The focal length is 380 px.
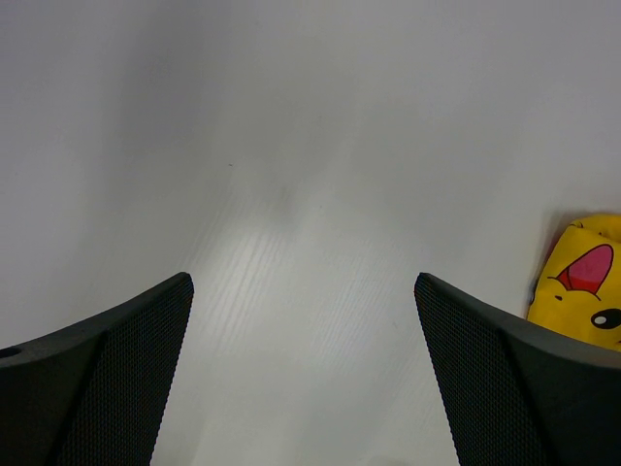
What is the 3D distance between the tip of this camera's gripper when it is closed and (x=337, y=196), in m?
0.188

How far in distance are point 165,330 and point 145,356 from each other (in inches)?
0.61

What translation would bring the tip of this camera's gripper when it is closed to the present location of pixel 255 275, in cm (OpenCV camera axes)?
(-4.4, 1.6, 17.7)

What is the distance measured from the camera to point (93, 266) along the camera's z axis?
0.978 feet

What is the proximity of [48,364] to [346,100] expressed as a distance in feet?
0.957

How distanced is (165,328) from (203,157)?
0.205m

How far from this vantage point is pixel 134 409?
3.90 inches

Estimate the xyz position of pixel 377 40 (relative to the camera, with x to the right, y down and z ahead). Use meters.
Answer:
(0.055, -0.160, 0.310)

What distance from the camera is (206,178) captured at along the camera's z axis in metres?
0.303

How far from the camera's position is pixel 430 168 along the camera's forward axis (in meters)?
0.341

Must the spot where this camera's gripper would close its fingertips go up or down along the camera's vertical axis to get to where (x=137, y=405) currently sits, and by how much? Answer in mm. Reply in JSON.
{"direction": "down", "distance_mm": 27}

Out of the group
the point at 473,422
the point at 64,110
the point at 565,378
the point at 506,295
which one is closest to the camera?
the point at 565,378

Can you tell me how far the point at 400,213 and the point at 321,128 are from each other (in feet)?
0.338

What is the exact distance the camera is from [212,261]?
12.47 inches

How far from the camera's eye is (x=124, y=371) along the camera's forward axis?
0.094m

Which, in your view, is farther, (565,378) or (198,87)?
(198,87)

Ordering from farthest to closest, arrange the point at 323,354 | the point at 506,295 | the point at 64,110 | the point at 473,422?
the point at 506,295, the point at 323,354, the point at 64,110, the point at 473,422

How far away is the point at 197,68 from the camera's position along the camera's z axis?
28.6cm

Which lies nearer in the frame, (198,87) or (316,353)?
(198,87)

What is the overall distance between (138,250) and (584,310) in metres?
0.425

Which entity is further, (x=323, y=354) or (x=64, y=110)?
(x=323, y=354)

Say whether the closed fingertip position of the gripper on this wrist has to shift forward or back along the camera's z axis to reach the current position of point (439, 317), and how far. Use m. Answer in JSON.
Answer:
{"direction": "back", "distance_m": 0.024}

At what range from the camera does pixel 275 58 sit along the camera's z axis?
29.7 centimetres

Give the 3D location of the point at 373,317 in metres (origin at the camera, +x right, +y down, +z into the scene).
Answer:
(0.058, 0.078, 0.358)

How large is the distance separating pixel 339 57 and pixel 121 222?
217 millimetres

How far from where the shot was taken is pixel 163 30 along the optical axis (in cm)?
27.7

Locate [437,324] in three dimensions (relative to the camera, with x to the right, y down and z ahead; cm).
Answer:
(4.2, 3.0, 12.7)
